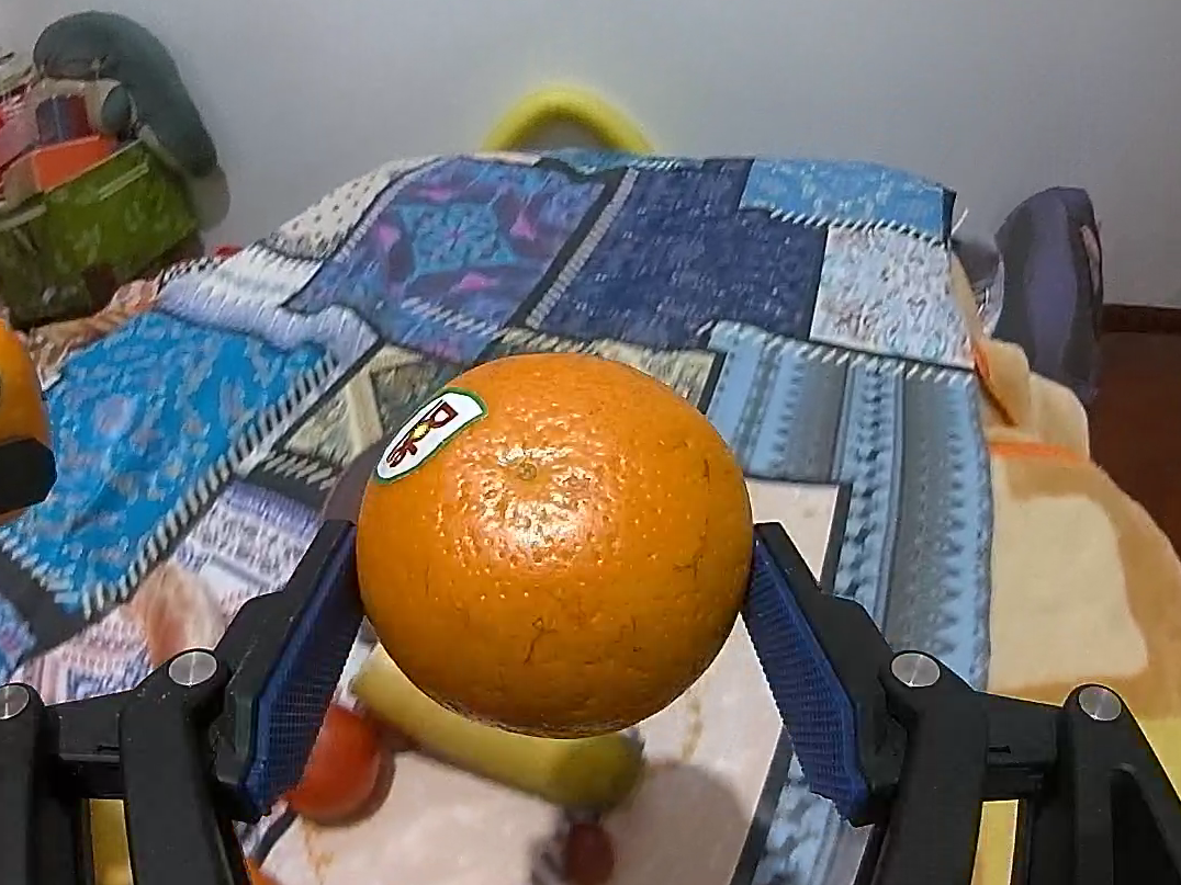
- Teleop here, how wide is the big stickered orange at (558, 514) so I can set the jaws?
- 6.0 cm
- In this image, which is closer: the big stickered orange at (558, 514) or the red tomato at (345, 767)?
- The big stickered orange
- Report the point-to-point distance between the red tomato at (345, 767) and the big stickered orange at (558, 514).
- 18.7 cm
